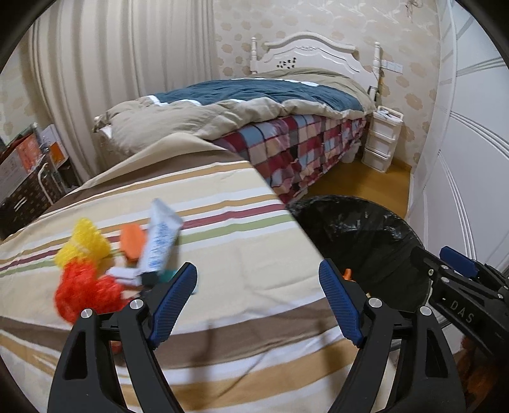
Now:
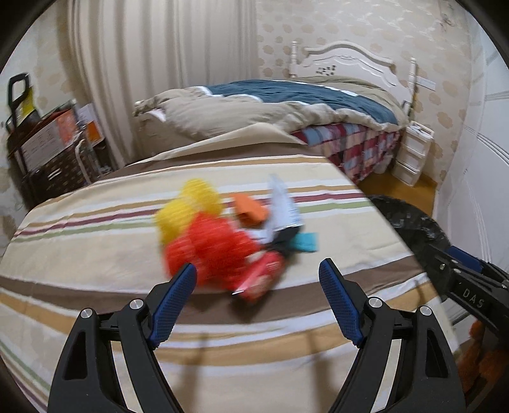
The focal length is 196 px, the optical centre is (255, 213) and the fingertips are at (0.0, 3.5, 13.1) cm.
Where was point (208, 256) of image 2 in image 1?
[73, 304]
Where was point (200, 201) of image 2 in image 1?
[85, 242]
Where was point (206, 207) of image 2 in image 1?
[90, 248]
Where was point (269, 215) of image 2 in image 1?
[143, 252]
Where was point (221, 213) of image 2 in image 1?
[110, 249]
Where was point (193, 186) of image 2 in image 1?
[80, 227]
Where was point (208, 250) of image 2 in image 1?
[72, 298]
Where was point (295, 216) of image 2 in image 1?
[155, 258]
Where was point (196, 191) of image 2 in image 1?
[82, 232]
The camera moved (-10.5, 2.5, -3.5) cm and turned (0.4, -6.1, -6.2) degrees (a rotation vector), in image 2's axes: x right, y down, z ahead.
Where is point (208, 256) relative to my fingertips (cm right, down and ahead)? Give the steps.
In image 1: (73, 304)
Lens distortion: too large to triangulate
Depth by eye ≈ 14.0 cm
Right of the camera ≈ -3.5 cm
Down from the camera ≈ 3.2 cm
Offset = (right, down, depth) − fingertips = (-3.5, 3.2, 14.0) − (0.0, 3.5, 13.1) = (-3.5, -0.3, 0.9) cm
Between the fingers? maybe
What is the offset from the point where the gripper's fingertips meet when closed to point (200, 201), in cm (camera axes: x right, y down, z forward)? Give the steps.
In image 1: (85, 242)
Lens distortion: too large to triangulate
Depth by eye ≈ 19.1 cm
Right of the camera = (x − centre x) × depth / focal length = (200 − 255) × 19.1 / 196 = -5.4 cm
Down from the camera = (y − centre y) × depth / focal length = (201 − 213) × 19.1 / 196 = -1.2 cm
Offset = (right, down, depth) − fingertips = (-5.4, -1.2, 19.1) − (0.0, 3.5, 13.1) = (-5.4, -4.7, 6.0) cm
Between the fingers? no
